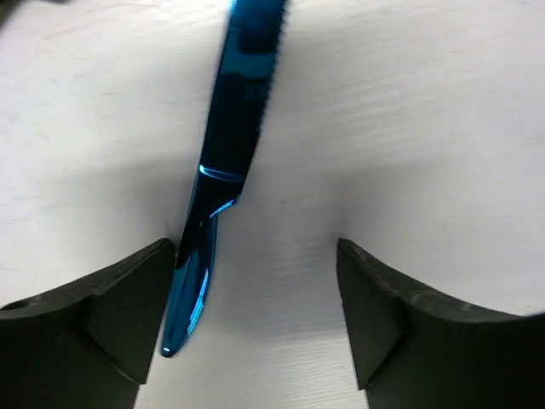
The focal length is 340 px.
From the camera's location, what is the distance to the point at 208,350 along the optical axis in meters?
0.182

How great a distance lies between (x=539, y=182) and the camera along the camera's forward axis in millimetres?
135

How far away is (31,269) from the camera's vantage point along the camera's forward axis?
156 mm

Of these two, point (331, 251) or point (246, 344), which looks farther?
point (246, 344)

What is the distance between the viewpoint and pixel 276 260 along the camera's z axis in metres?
0.153

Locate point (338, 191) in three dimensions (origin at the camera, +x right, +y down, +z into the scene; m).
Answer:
(0.030, -0.007, 0.137)

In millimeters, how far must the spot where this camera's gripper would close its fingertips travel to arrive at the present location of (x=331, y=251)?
35

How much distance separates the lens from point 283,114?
12.2 cm

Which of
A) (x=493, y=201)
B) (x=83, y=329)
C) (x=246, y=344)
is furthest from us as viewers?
(x=246, y=344)

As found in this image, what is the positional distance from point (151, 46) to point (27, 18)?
0.130 ft

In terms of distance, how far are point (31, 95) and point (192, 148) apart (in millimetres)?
59

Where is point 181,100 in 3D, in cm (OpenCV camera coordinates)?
(-3.0, -3.9, 11.9)

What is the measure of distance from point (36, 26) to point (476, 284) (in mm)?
208

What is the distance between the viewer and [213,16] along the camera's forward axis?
0.107 metres

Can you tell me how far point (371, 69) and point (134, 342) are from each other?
0.394 ft

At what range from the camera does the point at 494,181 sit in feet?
0.444

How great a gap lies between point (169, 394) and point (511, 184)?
212mm

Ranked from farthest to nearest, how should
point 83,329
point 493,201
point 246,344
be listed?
1. point 246,344
2. point 493,201
3. point 83,329

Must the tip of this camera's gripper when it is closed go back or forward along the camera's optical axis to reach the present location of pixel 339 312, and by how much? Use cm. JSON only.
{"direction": "forward", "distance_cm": 2.0}

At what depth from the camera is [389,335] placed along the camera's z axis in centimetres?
8.3

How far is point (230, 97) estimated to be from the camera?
0.118 m

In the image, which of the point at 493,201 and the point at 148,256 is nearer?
the point at 148,256

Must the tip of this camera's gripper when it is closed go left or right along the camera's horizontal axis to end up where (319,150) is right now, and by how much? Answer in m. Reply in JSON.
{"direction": "right", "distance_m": 0.026}

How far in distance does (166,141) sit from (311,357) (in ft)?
0.454

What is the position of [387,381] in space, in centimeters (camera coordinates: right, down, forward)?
(3.1, 4.4, 8.5)

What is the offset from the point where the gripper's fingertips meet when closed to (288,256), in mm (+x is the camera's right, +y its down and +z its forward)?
(15, 5, 3)

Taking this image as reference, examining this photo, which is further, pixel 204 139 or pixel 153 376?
pixel 153 376
